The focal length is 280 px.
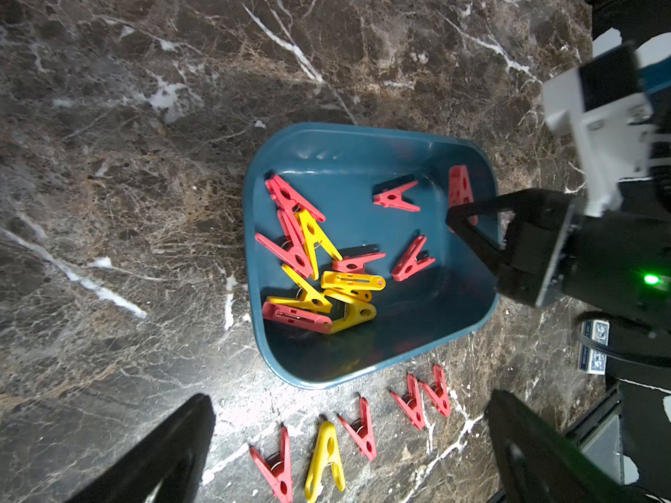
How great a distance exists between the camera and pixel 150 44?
7.70 inches

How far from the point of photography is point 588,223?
162 millimetres

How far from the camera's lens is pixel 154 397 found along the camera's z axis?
0.668 ft

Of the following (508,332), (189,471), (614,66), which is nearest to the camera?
(189,471)

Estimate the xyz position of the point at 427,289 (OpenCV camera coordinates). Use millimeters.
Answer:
(104, 39, 315)

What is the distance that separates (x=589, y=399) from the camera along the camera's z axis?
0.53 metres

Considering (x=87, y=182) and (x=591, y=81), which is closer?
(x=591, y=81)

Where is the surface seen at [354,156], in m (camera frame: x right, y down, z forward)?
(0.017, -0.078, 0.243)

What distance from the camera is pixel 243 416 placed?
232 millimetres

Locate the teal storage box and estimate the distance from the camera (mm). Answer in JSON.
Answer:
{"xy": [343, 152], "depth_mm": 230}

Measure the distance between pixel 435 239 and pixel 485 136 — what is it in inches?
6.42

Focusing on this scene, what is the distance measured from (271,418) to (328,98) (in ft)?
0.88

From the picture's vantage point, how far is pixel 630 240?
0.483 feet

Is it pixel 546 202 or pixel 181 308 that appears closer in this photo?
pixel 546 202

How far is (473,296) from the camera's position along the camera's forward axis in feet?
0.96

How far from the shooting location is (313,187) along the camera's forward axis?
250 millimetres

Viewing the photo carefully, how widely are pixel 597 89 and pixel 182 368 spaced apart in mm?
319

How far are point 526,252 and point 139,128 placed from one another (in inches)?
10.30
